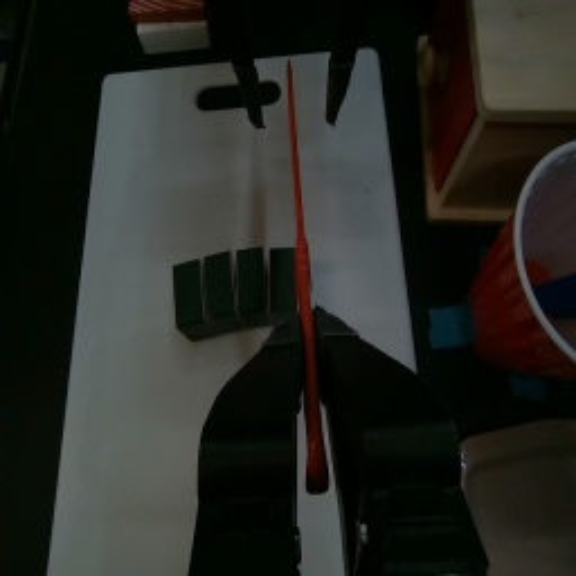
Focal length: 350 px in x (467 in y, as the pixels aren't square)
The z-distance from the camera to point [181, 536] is 246 millimeters.
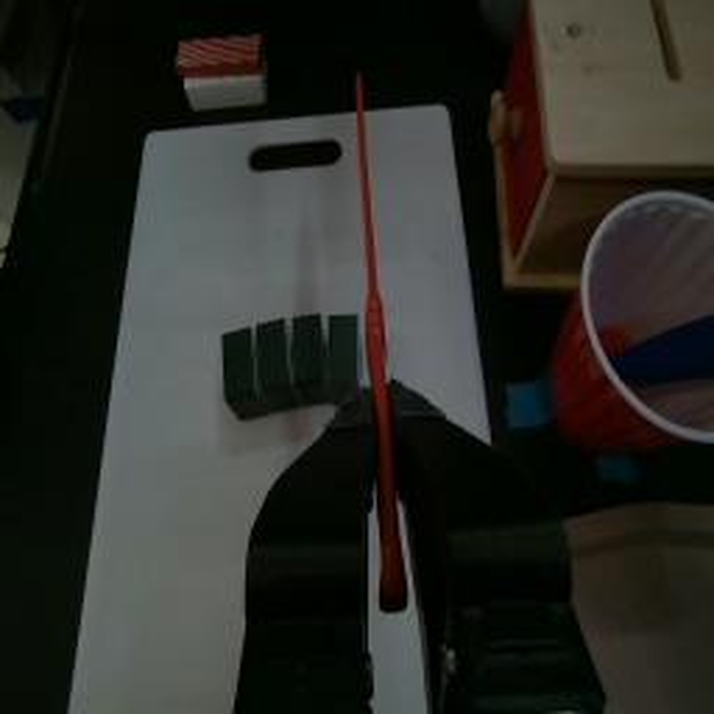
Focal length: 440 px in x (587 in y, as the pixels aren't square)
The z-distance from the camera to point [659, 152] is 237 millimeters.
